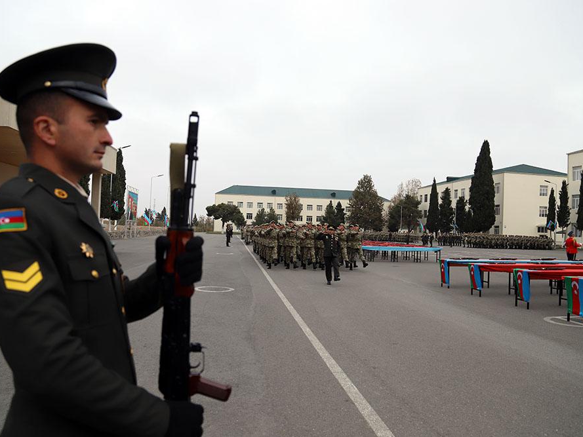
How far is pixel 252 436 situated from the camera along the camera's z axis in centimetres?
367

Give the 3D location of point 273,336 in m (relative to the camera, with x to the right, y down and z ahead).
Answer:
(-0.29, 1.84, 7.21)

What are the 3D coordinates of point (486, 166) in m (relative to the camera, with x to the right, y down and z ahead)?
(27.80, -7.46, 66.03)

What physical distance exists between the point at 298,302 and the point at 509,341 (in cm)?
474

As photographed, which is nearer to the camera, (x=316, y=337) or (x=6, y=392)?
(x=6, y=392)

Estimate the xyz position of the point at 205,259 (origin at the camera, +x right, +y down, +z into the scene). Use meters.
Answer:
(-4.28, 2.06, 23.01)

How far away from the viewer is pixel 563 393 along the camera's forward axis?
493 centimetres

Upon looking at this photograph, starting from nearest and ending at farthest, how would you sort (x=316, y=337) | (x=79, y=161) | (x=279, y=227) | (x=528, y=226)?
1. (x=79, y=161)
2. (x=316, y=337)
3. (x=279, y=227)
4. (x=528, y=226)

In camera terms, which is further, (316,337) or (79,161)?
(316,337)

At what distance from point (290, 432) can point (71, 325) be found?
9.51 feet

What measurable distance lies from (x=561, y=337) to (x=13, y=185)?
865 centimetres

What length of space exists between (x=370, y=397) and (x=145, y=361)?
271 cm

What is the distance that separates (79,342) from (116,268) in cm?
42

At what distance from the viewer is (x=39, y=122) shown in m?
1.49

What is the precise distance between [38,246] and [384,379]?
4.59 m

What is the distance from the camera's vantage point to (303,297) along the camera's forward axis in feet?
37.9

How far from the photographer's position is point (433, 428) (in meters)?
3.87

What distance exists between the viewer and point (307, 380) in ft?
16.6

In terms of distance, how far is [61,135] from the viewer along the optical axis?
1510 mm

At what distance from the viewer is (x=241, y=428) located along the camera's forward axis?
3827 millimetres

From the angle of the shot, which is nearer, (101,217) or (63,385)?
(63,385)

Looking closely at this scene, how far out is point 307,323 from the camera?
8260 mm

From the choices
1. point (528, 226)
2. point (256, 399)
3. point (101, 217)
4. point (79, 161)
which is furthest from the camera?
point (528, 226)
